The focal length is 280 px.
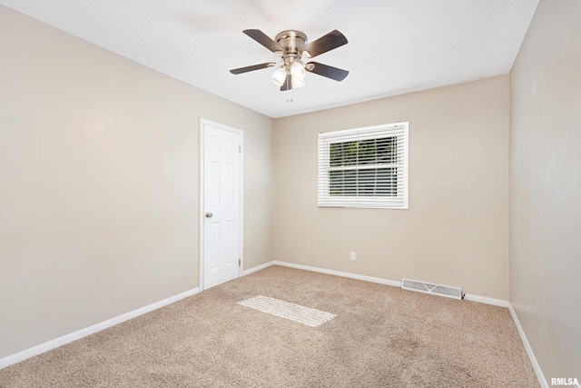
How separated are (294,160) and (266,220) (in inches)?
45.1

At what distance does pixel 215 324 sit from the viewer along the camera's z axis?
8.76 ft

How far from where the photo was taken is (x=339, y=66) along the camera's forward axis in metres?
2.93

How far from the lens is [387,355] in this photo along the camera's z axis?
216 centimetres

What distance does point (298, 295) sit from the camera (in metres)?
3.44

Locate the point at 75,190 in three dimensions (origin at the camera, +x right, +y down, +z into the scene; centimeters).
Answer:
(-187, -3, 239)

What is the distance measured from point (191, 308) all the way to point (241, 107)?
2892 millimetres

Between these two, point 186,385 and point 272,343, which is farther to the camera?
point 272,343

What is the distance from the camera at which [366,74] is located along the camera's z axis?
313 cm

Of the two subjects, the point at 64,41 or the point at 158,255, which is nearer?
the point at 64,41

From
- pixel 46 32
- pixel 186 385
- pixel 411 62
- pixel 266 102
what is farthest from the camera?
pixel 266 102

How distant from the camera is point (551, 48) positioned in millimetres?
1673

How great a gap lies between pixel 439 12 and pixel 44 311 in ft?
12.6

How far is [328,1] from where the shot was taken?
1938mm

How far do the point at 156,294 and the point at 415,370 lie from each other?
8.60ft

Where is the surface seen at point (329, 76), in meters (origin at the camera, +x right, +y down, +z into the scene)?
(0.34, -1.03, 2.42)

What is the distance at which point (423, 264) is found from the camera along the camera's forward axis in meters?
3.59

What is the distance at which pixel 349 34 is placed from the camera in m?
2.36

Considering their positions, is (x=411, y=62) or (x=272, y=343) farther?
(x=411, y=62)

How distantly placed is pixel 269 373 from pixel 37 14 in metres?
3.20

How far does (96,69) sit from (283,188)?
303 cm

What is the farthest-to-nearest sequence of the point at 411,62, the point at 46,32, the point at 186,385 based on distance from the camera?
the point at 411,62 → the point at 46,32 → the point at 186,385

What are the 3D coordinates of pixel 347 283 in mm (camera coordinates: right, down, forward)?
(802, 1270, 3889)
